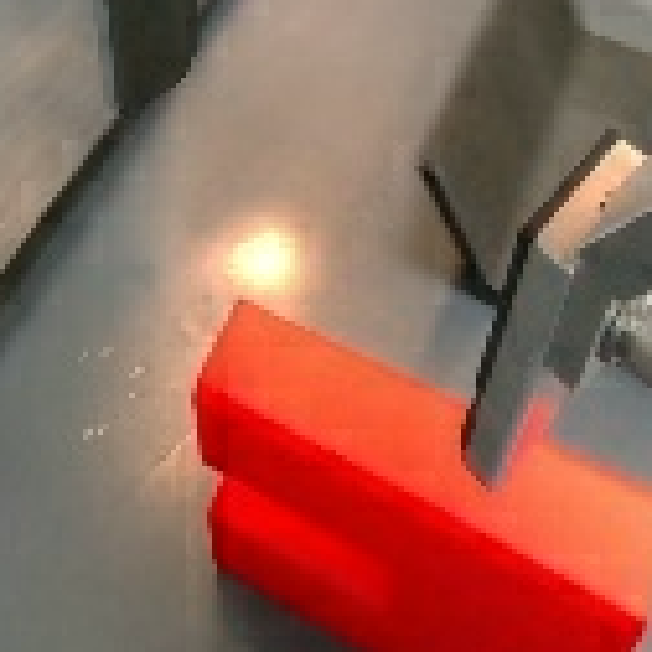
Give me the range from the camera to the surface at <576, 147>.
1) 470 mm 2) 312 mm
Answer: 2)
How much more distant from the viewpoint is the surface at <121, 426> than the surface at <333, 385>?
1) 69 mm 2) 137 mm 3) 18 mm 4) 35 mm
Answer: 1)
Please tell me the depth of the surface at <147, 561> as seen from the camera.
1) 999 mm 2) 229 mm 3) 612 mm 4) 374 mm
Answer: 2)
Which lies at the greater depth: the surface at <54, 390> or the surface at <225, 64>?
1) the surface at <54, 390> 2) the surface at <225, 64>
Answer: 2)
